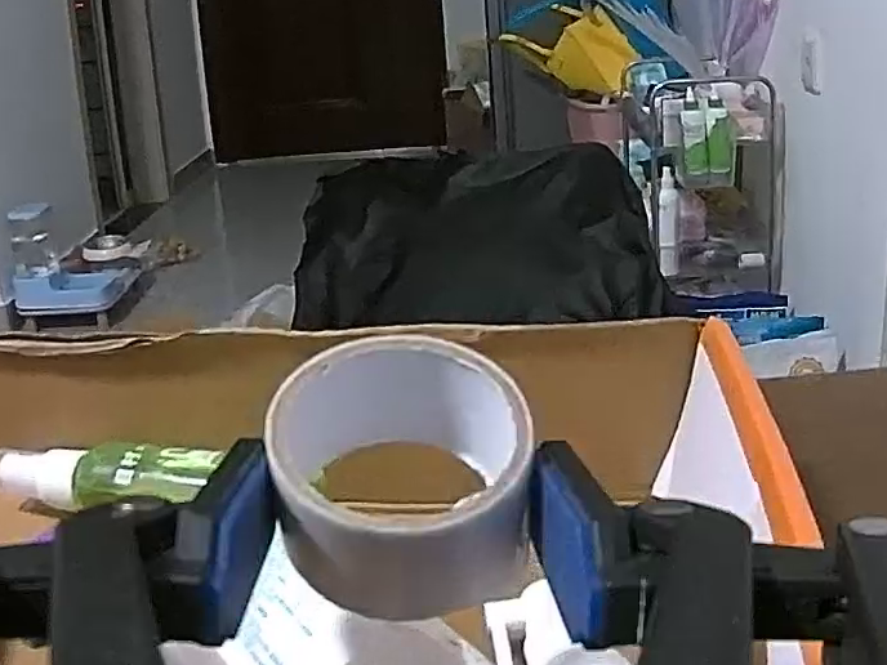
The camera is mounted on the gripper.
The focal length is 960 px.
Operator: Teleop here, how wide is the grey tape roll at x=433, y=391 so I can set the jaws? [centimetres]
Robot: 3.4 centimetres
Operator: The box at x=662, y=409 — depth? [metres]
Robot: 0.305 metres
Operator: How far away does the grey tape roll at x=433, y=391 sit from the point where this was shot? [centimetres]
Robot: 15.1 centimetres
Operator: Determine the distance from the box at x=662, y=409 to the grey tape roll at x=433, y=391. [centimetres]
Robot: 17.7 centimetres
